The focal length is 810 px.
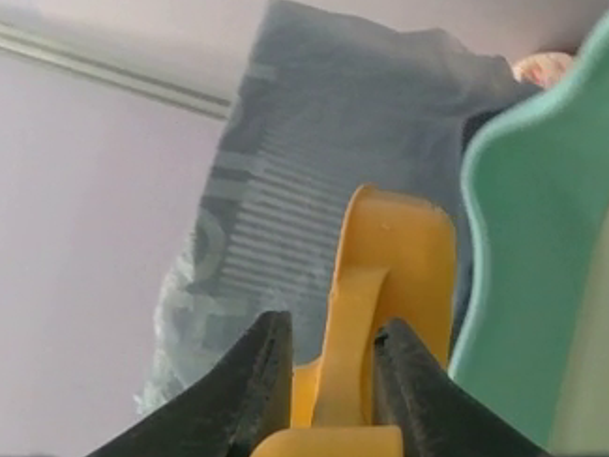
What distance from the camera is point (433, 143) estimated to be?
1.477ft

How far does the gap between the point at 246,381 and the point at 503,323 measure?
31.3 cm

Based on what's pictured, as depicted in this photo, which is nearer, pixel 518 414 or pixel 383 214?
pixel 383 214

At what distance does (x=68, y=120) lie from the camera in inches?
41.07

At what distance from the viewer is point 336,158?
43.2 cm

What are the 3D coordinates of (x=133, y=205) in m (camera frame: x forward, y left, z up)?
(1.028, 0.212, 0.029)

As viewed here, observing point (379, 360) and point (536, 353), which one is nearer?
point (379, 360)

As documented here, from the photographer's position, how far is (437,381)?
0.105m

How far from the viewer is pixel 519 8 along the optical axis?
0.697 metres

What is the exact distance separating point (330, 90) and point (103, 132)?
25.57 inches

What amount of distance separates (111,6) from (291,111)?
546 mm

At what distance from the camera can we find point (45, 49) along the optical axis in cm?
103.8

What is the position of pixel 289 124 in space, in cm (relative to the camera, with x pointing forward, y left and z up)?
(43.7, 0.7, 5.6)

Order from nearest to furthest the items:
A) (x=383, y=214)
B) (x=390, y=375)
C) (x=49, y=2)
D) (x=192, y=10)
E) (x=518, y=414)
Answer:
(x=390, y=375) → (x=383, y=214) → (x=518, y=414) → (x=192, y=10) → (x=49, y=2)

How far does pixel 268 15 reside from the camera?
49.5 centimetres

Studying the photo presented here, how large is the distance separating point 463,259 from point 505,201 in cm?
3.9

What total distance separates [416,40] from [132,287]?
0.595 m

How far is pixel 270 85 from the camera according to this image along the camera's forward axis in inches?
17.72

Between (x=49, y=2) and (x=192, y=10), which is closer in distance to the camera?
(x=192, y=10)

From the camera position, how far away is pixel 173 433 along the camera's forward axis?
3.49 inches

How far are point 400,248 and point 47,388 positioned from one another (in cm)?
85.3

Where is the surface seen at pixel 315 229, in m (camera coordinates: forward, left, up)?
(0.421, -0.006, -0.001)

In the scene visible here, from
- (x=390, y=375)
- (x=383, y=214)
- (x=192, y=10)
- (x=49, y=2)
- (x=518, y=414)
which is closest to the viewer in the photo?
(x=390, y=375)
